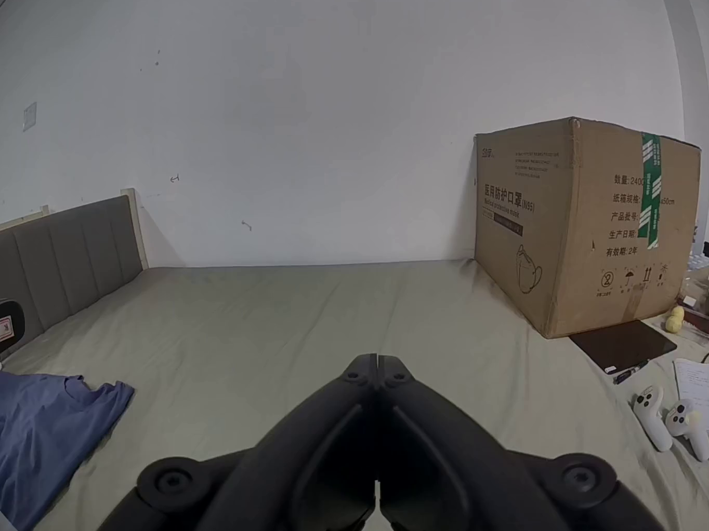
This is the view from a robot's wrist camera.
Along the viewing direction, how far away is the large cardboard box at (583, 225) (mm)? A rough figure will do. Approximately 513 mm
